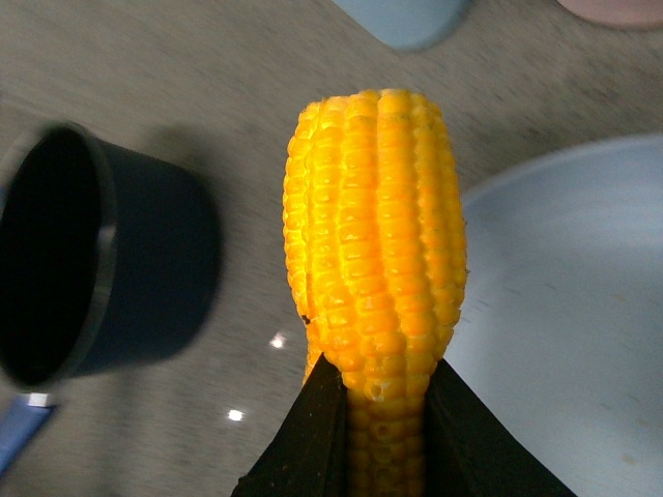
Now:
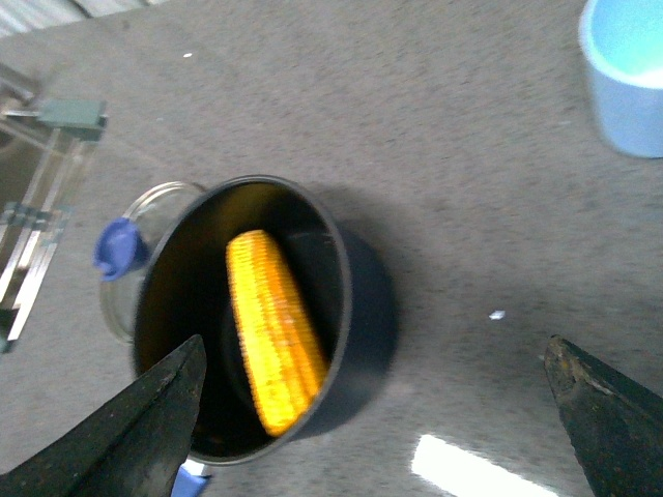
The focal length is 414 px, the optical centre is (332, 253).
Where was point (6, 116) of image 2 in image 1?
out of view
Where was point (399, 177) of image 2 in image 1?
[221, 105]
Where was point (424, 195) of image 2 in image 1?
[241, 119]
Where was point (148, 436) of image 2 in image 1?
on the gripper
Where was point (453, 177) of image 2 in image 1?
[262, 97]
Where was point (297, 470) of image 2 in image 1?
[156, 395]
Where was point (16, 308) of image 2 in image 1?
out of view
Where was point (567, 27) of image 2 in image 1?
out of view
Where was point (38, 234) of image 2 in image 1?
out of view
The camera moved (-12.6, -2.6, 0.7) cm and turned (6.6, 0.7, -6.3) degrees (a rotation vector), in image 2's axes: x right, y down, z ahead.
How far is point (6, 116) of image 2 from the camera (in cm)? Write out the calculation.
Match in image 1: out of view, so can't triangulate
Depth ~ 72.8 cm
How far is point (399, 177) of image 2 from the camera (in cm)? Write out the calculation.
Match in image 1: (221, 105)
Lens distortion: small
With the camera's turn undone = (221, 105) rotated by (-6.6, -0.7, 6.3) degrees = (233, 145)
Shift in x = 233 - 399 = -166 px
Pixels from centre = 233 - 332 = -99 px
Depth = (focal length * move right - pixels from centre * move ahead) / shift = (414 * (-12.6) - (-99) * 0.7) / (-166) = (-5216.4 - (-69.3)) / (-166) = -5147.1 / (-166) = 31.0 cm
